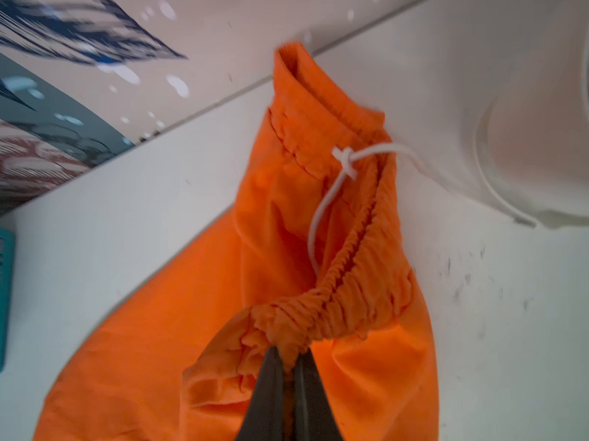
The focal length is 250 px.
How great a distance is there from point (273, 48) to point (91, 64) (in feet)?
0.673

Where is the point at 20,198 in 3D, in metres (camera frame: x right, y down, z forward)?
(-0.457, -0.034, 0.395)

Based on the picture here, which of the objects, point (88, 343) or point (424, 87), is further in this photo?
point (88, 343)

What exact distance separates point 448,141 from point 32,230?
566 mm

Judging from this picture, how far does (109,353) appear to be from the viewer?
0.269 m

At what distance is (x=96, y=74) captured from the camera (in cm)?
27.5

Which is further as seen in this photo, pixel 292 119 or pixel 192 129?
pixel 192 129

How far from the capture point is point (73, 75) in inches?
10.64

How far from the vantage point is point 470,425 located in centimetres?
19.6

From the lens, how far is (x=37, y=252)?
355 millimetres

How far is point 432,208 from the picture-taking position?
227 millimetres

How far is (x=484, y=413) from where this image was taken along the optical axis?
0.195 meters

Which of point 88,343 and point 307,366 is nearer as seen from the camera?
point 307,366

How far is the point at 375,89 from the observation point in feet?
0.845

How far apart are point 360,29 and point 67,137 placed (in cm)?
40.3

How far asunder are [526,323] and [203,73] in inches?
15.75

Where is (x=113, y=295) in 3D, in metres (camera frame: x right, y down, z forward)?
(-0.230, 0.088, 0.306)
